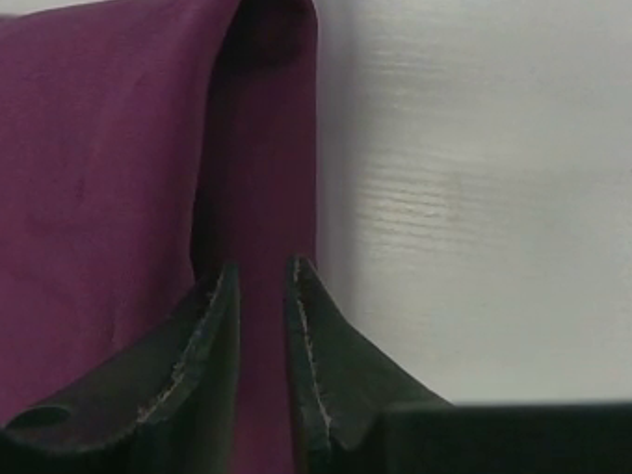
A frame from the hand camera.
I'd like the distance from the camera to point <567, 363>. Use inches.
Close to 8.4 inches.

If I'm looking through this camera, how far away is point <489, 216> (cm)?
Around 20.5 centimetres.

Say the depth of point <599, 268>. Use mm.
Its depth is about 200 millimetres.

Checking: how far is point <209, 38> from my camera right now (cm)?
The depth is 16.6 centimetres.

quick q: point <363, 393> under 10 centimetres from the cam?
yes

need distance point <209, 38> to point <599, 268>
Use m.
Straight line: 0.119 metres.

